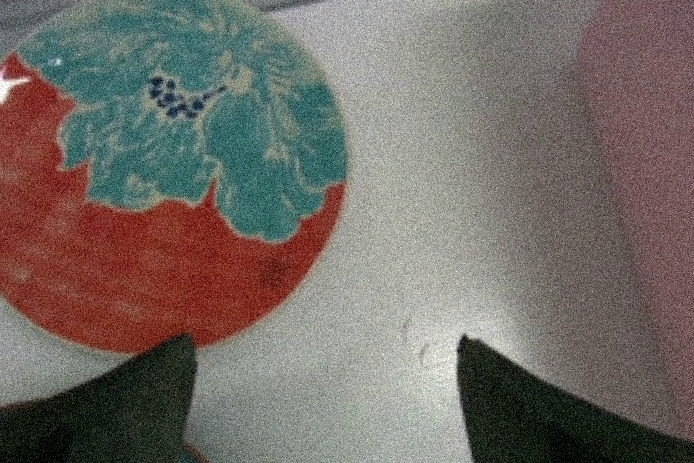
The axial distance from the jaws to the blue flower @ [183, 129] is 19cm.
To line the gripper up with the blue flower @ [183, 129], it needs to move 9cm left.
